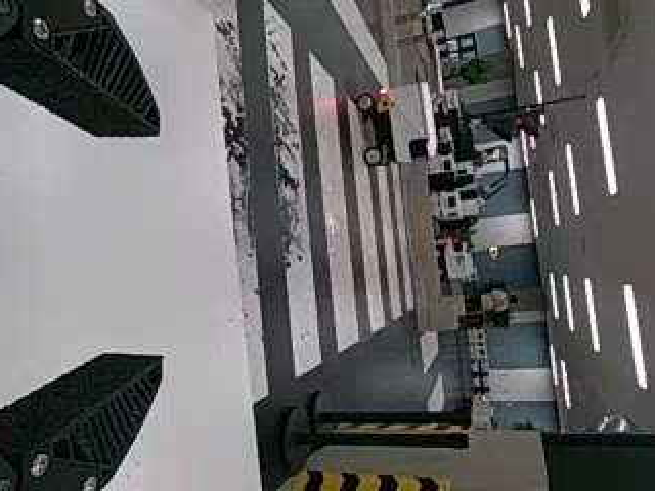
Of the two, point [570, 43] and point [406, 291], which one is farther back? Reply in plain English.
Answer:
Looking at point [570, 43] and point [406, 291], the one further back is point [570, 43].
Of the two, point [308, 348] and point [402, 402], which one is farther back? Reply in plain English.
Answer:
Looking at point [308, 348] and point [402, 402], the one further back is point [402, 402].
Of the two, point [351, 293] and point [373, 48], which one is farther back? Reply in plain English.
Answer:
Looking at point [351, 293] and point [373, 48], the one further back is point [373, 48].
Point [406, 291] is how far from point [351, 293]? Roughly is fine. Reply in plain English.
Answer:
The real-world distance between point [351, 293] and point [406, 291] is approximately 8 feet.
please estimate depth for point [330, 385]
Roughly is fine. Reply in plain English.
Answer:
The photo places point [330, 385] at a depth of 10 feet.
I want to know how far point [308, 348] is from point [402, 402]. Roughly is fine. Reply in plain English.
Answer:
From point [308, 348] to point [402, 402] it is 9 feet.
